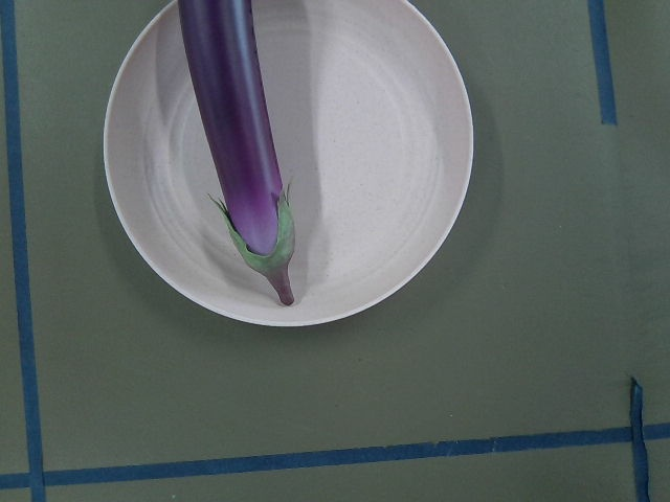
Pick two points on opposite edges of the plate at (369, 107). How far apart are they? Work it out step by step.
Physical size: about 22.5 cm
Edge pixels: (105, 163), (470, 163)
Size in pixels = 470 - 105 = 365 px
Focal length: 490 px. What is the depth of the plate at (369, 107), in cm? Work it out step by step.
Distance from the camera = focal length * physical size / size in pixels = 490 * 22.5 / 365 = 30.2 cm
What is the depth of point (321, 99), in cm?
32.5
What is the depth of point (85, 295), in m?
0.328
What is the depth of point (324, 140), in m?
0.324
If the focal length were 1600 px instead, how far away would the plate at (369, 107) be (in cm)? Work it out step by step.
Distance from the camera = focal length * physical size / size in pixels = 1600 * 22.5 / 365 = 98.6 cm
